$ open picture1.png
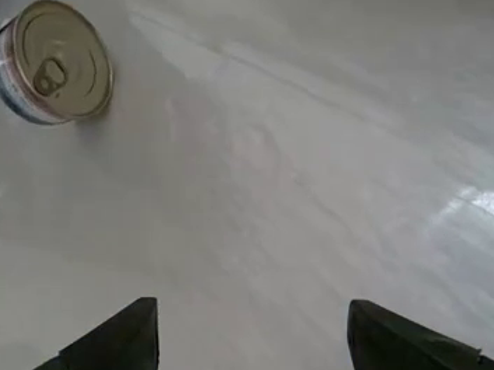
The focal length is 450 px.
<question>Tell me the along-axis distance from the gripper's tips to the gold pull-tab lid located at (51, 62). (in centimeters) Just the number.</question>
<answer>25.1</answer>
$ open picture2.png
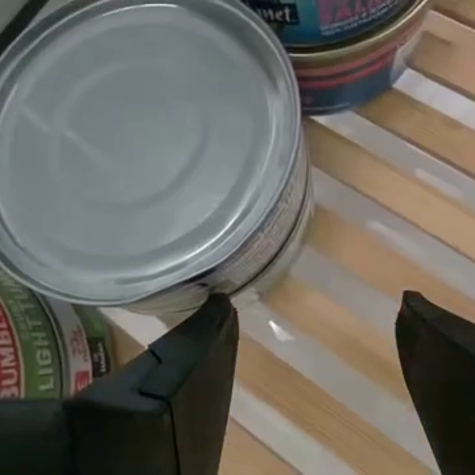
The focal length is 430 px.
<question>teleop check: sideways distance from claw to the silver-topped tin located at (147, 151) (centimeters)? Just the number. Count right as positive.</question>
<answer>-4.3</answer>
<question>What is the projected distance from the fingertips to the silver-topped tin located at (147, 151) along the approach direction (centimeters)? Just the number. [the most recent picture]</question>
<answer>1.2</answer>
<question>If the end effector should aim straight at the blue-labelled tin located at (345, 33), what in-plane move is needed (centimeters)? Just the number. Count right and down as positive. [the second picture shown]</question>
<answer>[0.9, -7.0]</answer>
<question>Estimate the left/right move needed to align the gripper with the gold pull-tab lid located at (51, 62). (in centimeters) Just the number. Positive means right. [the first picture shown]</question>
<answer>-12.8</answer>
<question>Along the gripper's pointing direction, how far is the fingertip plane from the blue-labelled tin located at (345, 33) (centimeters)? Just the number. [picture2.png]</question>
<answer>3.6</answer>
